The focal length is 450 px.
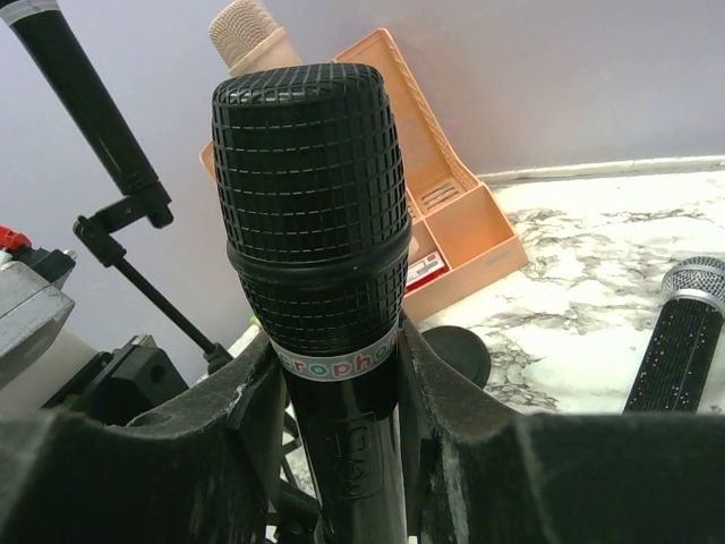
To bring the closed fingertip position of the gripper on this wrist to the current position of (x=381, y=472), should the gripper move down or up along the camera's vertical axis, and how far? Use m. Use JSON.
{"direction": "down", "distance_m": 0.042}

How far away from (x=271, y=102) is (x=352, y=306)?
0.157 ft

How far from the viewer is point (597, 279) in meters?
0.417

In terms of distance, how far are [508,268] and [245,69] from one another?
332 millimetres

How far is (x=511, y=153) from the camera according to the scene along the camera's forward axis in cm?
68.0

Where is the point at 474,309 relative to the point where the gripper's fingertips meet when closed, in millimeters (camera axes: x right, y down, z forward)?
(122, 18, 330)

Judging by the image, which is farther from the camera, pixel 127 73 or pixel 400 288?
pixel 127 73

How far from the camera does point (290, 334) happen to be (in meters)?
0.109

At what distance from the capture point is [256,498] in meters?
0.087

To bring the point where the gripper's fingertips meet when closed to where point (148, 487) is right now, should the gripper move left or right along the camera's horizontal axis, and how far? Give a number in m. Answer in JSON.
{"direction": "left", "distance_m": 0.020}

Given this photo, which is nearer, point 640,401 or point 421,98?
point 640,401

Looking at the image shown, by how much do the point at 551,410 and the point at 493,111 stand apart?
1.496 feet

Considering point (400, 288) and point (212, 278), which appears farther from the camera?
point (212, 278)

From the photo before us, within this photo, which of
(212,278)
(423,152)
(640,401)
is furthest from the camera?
(212,278)

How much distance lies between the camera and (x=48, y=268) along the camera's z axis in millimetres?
157

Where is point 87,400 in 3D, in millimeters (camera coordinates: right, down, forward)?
(-110, 50, 174)

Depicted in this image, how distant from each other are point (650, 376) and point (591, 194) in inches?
11.12

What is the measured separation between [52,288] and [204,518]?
0.393 feet

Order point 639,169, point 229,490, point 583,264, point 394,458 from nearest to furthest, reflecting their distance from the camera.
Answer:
point 229,490 < point 394,458 < point 583,264 < point 639,169

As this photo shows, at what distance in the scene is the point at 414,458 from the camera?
9.6 centimetres

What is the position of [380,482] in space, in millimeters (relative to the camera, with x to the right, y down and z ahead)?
(4, 66, 141)

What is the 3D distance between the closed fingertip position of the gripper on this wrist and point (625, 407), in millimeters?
235

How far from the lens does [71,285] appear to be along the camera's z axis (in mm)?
660

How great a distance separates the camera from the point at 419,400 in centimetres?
8.7

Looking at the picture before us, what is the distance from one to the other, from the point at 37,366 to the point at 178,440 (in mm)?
157

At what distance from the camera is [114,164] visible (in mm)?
345

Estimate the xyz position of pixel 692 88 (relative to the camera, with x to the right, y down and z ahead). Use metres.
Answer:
(0.348, -0.199, 0.467)
